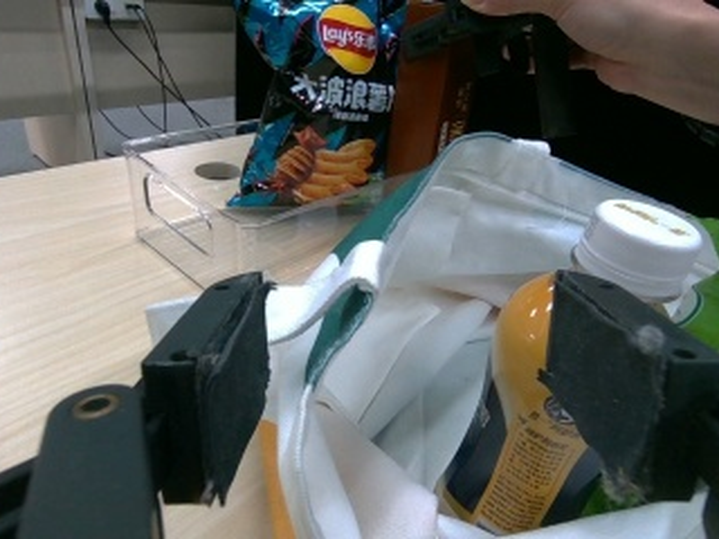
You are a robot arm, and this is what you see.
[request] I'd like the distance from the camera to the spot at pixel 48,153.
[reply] Roughly 1805mm from the viewpoint.
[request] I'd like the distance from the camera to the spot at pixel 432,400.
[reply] Roughly 286mm from the viewpoint.
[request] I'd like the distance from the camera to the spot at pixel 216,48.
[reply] Roughly 1697mm from the viewpoint.
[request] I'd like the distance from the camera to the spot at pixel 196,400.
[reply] Roughly 67mm from the viewpoint.
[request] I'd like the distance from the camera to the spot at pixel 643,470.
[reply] Roughly 71mm from the viewpoint.
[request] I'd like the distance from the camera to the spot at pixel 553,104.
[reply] Roughly 341mm from the viewpoint.
